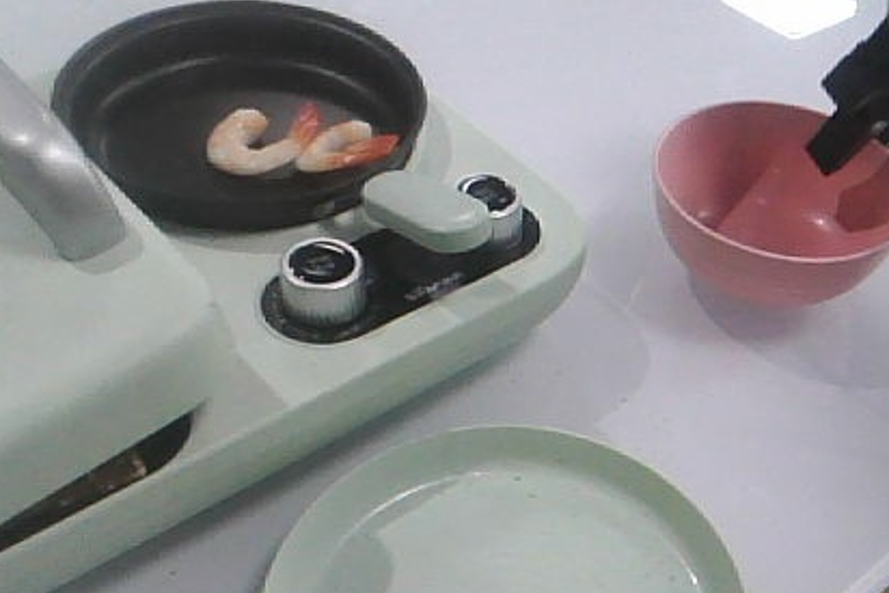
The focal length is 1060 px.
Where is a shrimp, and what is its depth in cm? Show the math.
Position in the image: (346, 145)
Endpoints: (298, 156), (388, 134)
Apparent span = √((388 − 298)² + (156 − 134)²) = 93 px
Actual span ≈ 4.3 cm
Depth = focal length × actual span / apparent span = 1060 × 4.3 / 93 = 49.0 cm
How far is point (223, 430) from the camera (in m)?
0.391
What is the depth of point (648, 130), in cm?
65.6
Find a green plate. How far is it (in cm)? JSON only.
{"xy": [480, 520], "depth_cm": 44.4}
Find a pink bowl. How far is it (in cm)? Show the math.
Position in the image: (777, 231)
Endpoints: (661, 143), (880, 260)
Apparent span = √((880 − 661)² + (260 − 143)²) = 248 px
Actual span ≈ 12.6 cm
Depth = focal length × actual span / apparent span = 1060 × 12.6 / 248 = 53.9 cm
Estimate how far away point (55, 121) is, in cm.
34.9
